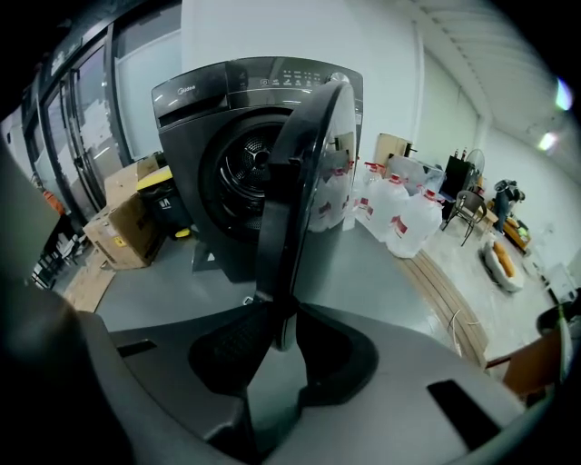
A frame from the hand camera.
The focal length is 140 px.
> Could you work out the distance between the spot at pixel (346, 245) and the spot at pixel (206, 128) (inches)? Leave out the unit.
33.9
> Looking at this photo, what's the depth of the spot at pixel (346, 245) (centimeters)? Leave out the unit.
82.5
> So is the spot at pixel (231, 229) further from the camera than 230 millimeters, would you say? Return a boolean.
True
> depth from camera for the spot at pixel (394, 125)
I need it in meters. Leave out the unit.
0.985
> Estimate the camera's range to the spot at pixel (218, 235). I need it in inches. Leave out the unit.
18.1
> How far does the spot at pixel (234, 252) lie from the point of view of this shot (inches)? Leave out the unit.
20.5
